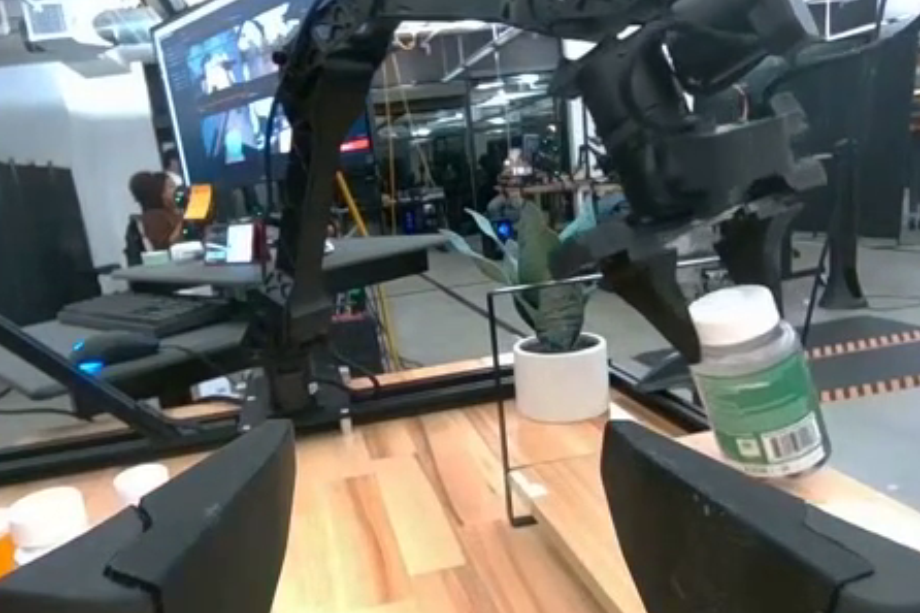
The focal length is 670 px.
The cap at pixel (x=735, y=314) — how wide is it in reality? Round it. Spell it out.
Five centimetres.

